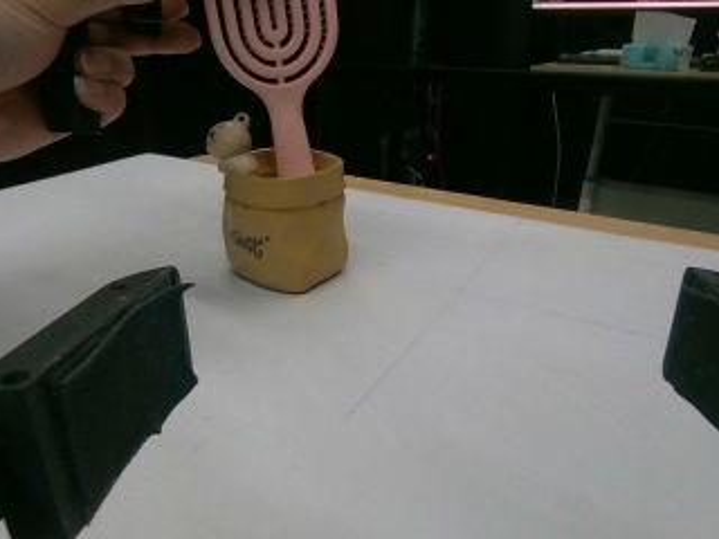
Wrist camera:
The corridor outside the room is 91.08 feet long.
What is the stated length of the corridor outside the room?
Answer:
The corridor outside the room is stated to be 91.08 feet long.
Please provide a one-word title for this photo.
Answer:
Hairbrush
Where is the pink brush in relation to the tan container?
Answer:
Standing inside it
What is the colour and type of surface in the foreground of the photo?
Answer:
A white tabletop
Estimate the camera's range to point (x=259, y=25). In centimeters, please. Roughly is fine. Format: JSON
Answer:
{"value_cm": 27}
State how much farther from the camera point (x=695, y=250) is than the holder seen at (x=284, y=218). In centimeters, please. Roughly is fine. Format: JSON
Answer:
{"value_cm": 6}
